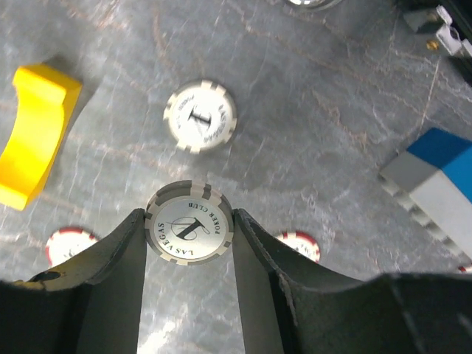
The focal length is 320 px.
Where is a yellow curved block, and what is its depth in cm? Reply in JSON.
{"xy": [49, 90], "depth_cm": 15.3}
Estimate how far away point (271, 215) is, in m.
0.208
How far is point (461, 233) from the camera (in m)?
0.174
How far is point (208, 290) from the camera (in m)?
0.234
